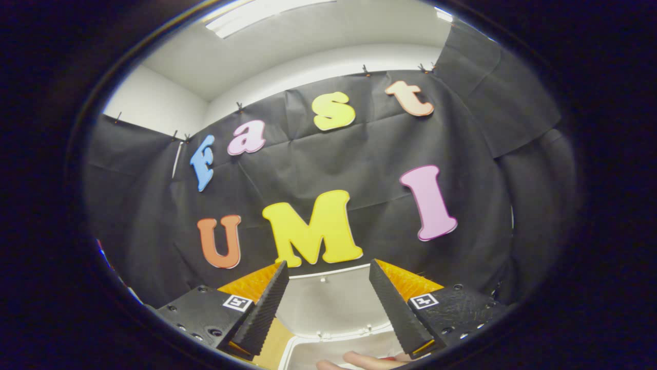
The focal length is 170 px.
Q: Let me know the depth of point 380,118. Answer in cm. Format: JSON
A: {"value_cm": 63.0}
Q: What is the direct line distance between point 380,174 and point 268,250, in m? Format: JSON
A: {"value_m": 0.558}
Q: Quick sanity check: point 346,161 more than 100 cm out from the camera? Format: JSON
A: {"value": false}
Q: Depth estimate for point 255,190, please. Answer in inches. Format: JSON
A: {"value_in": 25.7}
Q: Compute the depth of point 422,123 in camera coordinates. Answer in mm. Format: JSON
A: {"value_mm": 572}
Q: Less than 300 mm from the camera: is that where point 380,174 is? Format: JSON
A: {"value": false}
